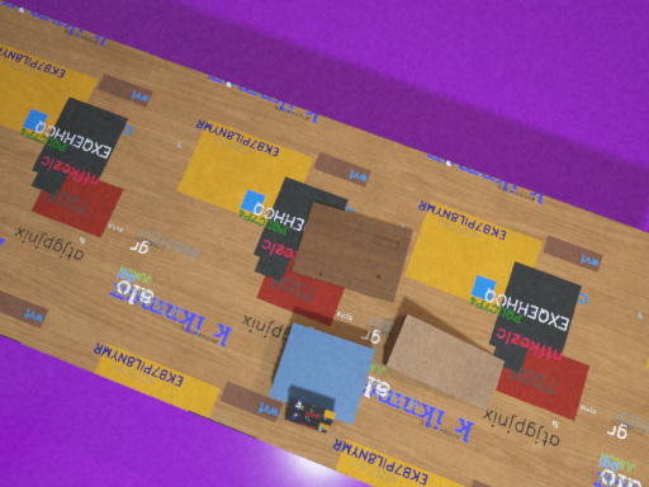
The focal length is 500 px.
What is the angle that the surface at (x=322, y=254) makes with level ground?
0°.
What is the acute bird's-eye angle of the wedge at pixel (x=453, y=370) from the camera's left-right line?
24°.
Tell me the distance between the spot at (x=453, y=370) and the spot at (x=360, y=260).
215 mm.
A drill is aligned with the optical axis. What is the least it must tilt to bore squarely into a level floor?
11°.
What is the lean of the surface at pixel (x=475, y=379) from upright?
72°.
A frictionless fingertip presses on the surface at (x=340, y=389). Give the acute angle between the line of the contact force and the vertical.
0°.
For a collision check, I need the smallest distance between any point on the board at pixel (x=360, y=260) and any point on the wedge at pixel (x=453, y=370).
24 mm.
